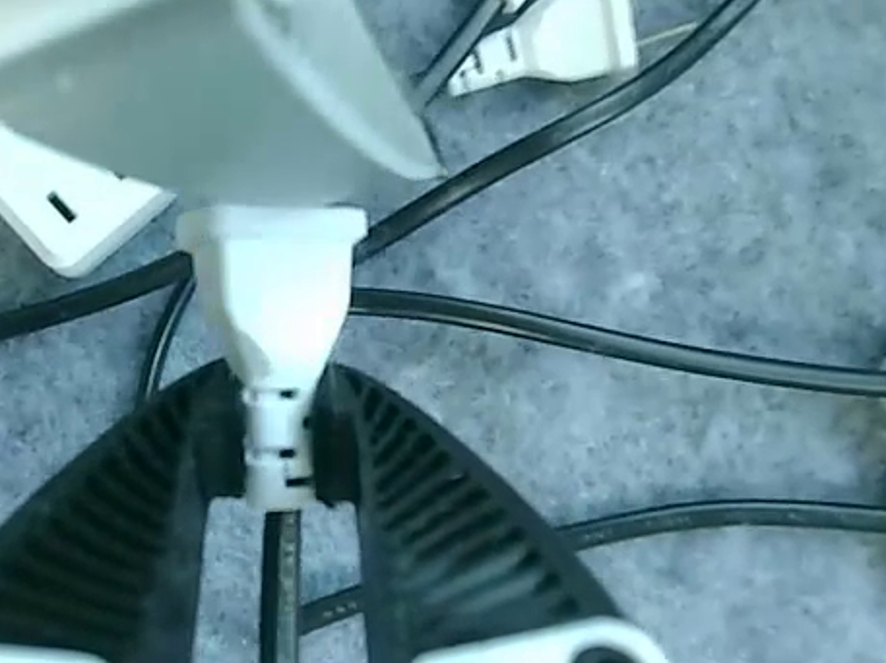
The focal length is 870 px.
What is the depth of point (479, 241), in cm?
18.1
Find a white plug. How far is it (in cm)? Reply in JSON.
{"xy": [270, 313], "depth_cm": 11.0}
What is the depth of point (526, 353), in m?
0.180
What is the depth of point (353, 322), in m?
0.177
